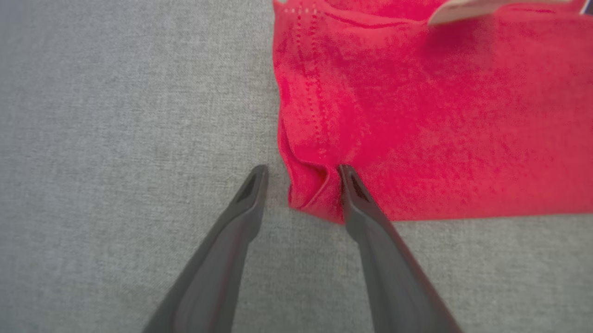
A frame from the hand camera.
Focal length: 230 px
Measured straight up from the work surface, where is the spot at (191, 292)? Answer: 0.041 m
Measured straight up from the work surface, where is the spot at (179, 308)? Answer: 0.044 m
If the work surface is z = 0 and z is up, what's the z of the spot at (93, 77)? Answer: 0.000 m
